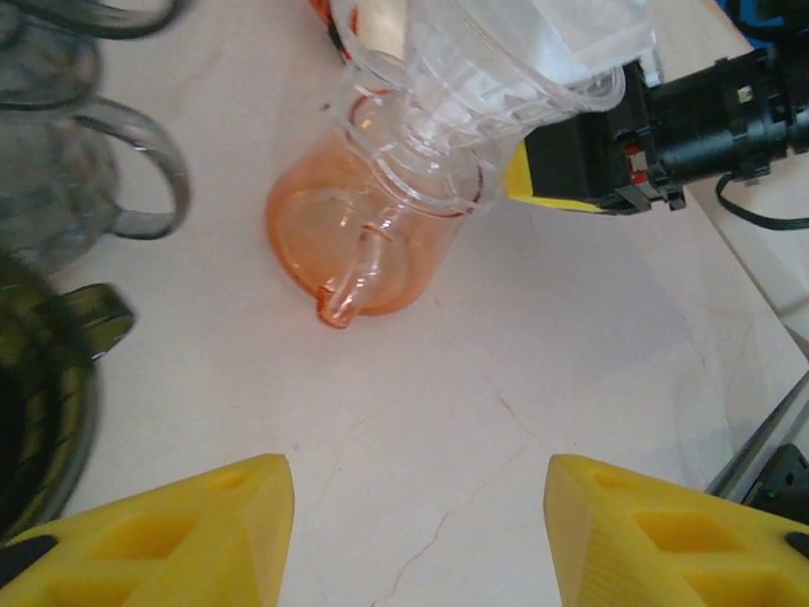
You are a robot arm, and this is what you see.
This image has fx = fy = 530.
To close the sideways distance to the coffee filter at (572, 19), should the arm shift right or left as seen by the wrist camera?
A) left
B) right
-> B
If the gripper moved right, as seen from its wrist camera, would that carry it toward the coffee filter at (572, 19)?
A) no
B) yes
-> B
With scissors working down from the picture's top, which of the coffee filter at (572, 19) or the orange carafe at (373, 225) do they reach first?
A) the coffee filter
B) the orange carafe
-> A
